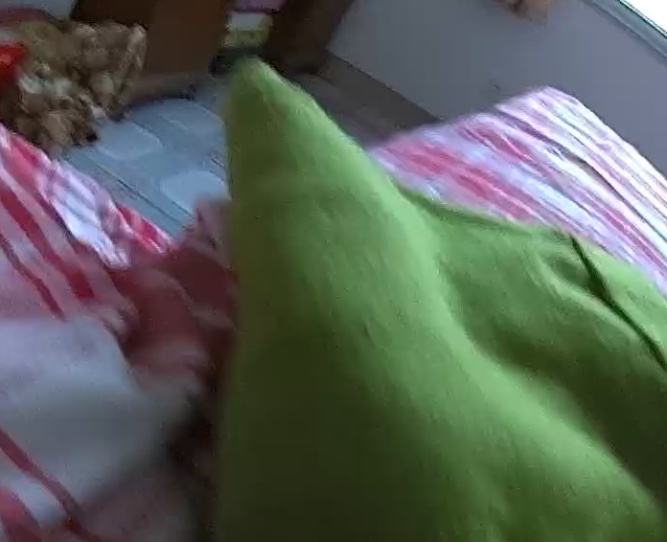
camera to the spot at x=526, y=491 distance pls 11.5 cm
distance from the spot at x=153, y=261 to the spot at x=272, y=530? 12.7 cm
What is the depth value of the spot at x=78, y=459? 11.9 cm
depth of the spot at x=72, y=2 134.6 cm
